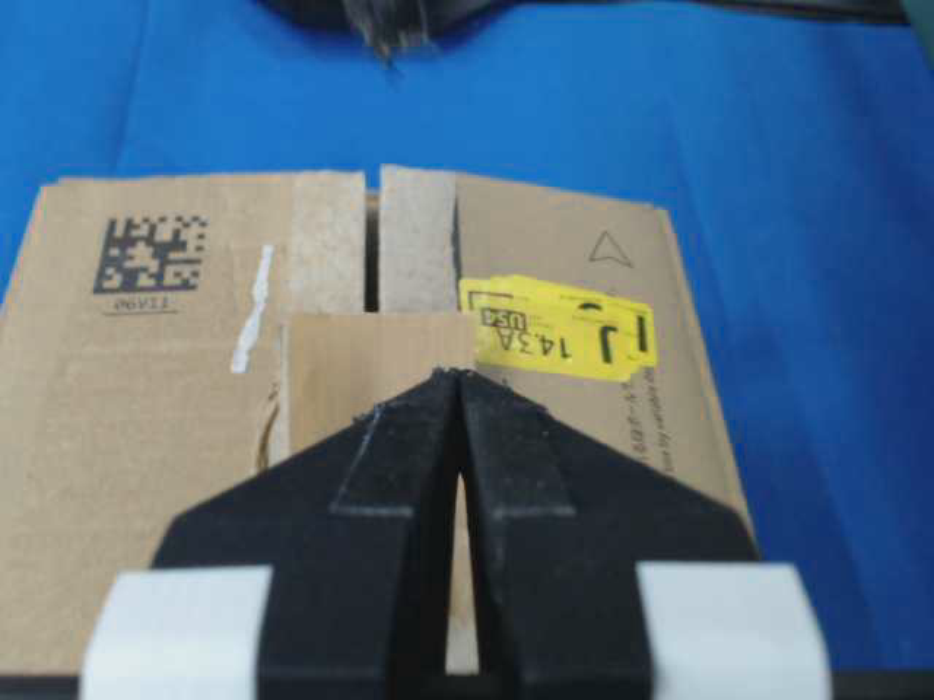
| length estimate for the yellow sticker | 58 mm |
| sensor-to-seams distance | 295 mm |
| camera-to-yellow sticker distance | 287 mm |
